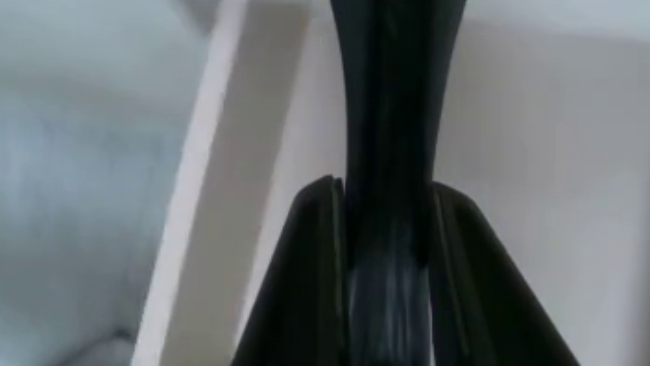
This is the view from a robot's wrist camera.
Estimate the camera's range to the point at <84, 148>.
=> 105.2 centimetres
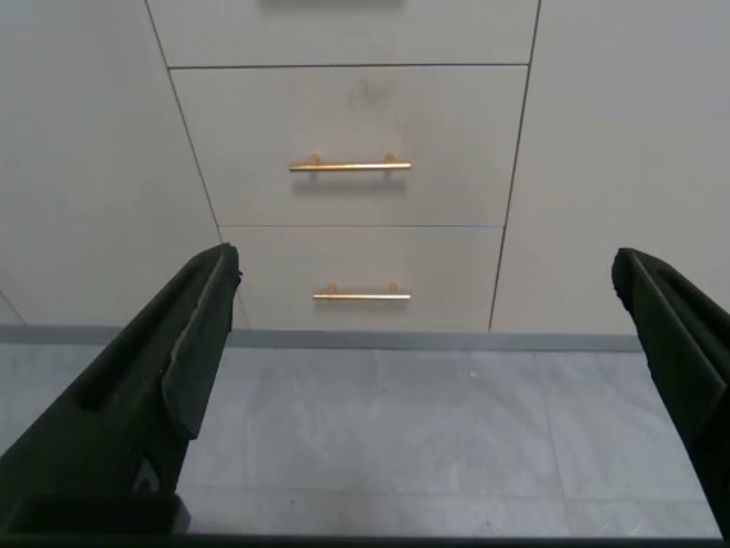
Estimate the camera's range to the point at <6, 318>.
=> 102.0 centimetres
